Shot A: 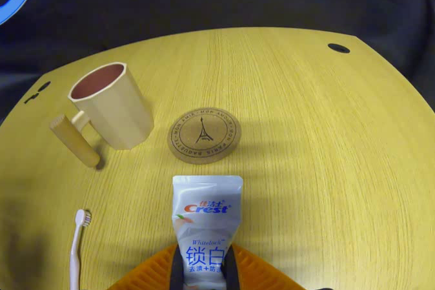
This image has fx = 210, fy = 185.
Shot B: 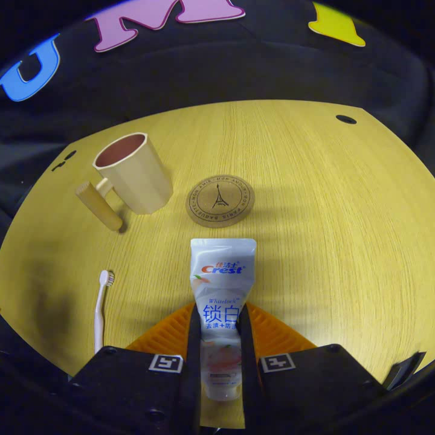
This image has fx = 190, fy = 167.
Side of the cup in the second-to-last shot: left.
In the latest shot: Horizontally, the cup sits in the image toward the left.
